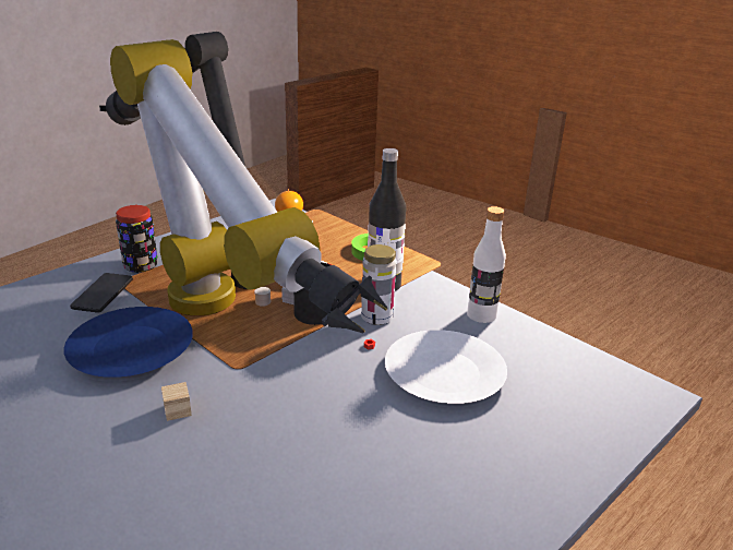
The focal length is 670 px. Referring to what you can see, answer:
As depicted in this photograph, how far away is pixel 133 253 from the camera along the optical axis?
144.9cm

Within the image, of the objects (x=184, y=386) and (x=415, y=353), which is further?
(x=415, y=353)

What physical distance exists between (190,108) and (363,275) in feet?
1.43

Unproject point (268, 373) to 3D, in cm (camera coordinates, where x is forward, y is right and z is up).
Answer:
(118.3, -17.2, -17.4)

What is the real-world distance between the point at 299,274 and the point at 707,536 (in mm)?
1748

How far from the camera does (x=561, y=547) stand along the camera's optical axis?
886 mm

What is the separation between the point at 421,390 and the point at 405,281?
388 mm

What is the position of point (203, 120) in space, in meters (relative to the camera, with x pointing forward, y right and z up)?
(1.139, -0.277, 0.262)

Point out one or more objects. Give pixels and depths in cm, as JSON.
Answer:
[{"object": "bottle", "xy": [388, 213], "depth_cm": 134.6}, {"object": "phone", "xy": [101, 293], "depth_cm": 138.2}, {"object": "plate", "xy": [445, 366], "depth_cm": 121.3}, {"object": "jar", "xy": [382, 281], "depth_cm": 127.4}]

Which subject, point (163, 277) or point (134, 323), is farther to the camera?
point (163, 277)

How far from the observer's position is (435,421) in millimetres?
1089

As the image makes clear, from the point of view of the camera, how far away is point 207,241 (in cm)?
129.9

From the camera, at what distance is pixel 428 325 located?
1334 mm

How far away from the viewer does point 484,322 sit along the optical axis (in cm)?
135.0

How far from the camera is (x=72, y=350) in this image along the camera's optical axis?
1.19 meters

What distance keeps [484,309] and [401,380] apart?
273 mm

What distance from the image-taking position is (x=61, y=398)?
43.50 inches

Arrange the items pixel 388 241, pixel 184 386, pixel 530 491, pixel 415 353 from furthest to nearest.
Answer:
pixel 388 241, pixel 415 353, pixel 184 386, pixel 530 491
